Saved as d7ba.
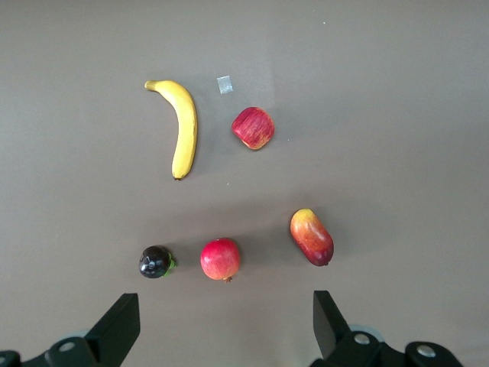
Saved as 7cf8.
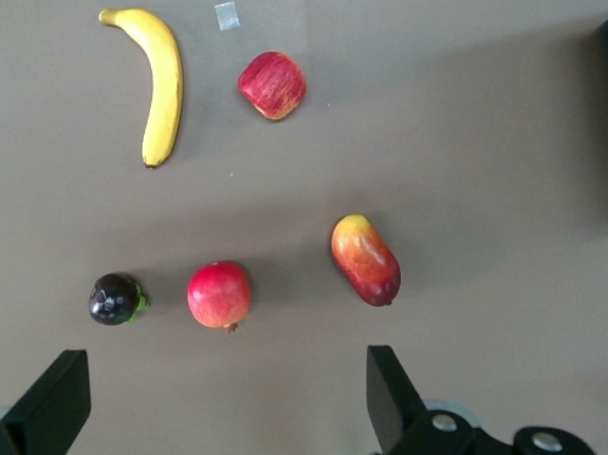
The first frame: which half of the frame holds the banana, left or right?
left
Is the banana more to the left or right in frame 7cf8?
left
